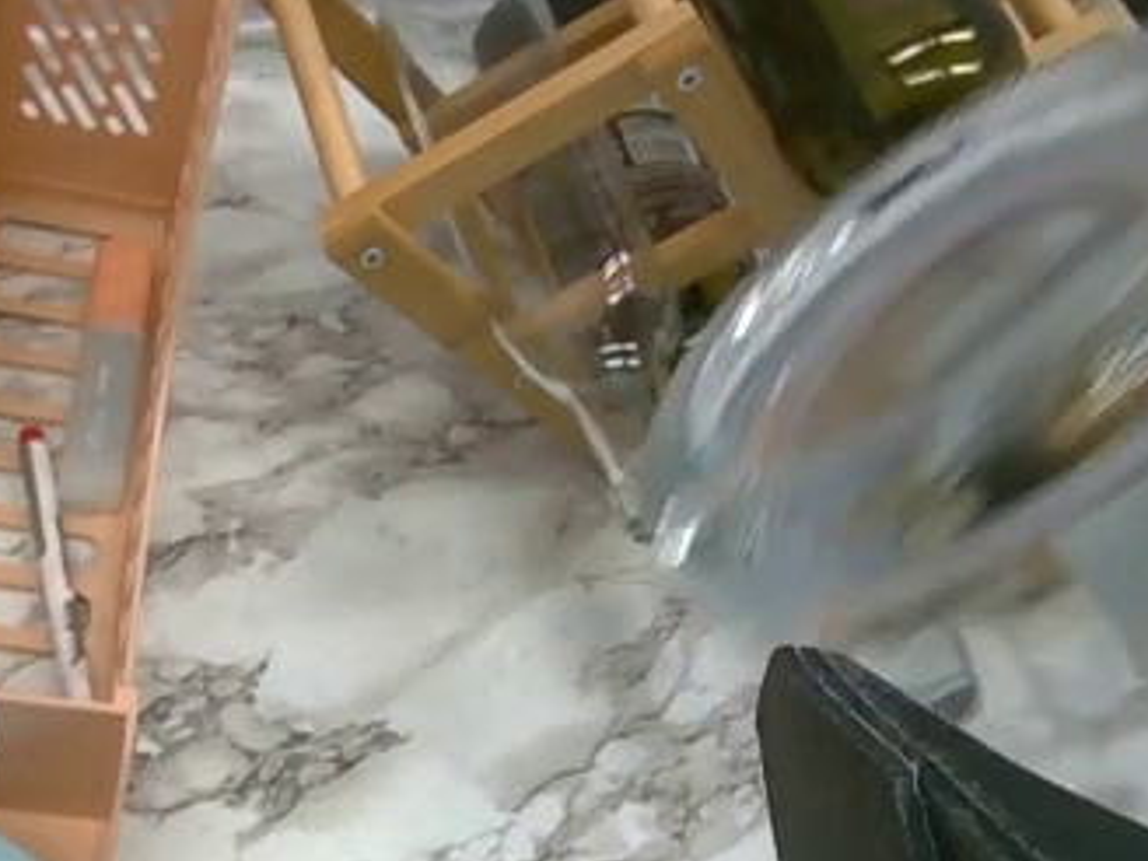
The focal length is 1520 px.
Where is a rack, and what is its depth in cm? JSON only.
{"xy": [638, 54], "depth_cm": 41.8}
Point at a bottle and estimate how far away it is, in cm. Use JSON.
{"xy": [855, 8], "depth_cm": 43.2}
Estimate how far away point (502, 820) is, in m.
0.538
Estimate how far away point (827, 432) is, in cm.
18.7
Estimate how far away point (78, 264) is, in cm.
60.8
